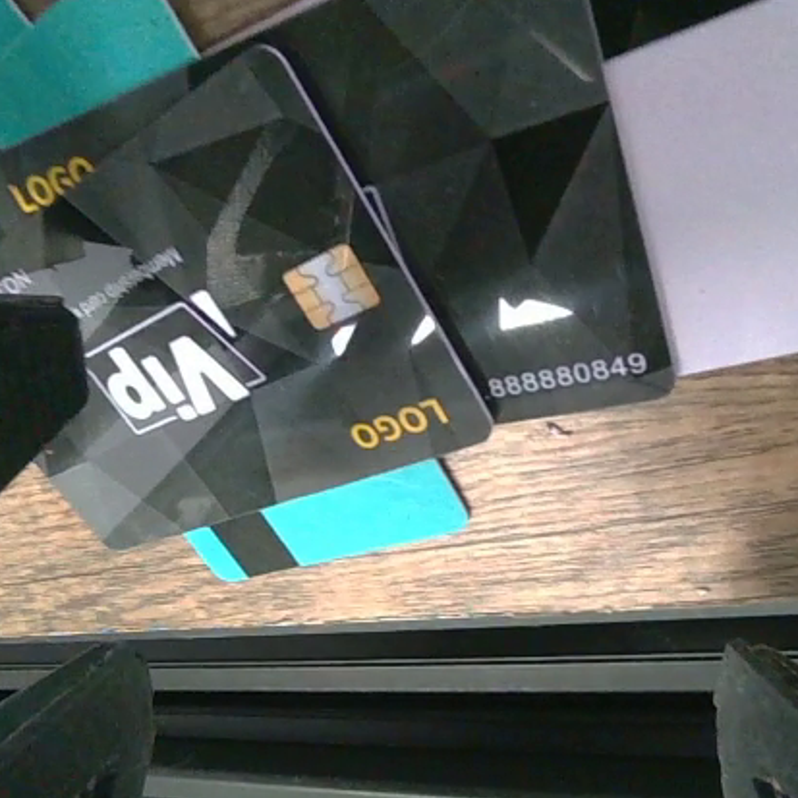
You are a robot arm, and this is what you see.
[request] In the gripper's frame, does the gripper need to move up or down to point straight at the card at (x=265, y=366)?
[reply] Go up.
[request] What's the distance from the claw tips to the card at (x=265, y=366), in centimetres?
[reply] The card at (x=265, y=366) is 5cm away.
